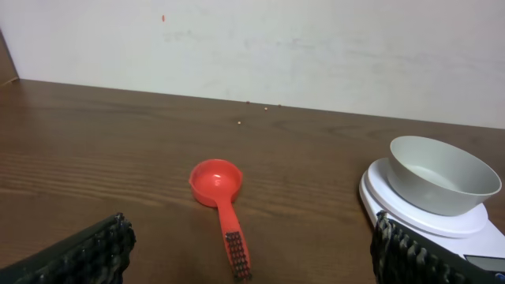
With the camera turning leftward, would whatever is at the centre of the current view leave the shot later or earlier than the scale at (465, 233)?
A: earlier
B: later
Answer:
B: later
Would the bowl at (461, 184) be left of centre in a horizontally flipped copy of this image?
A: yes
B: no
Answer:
A: yes
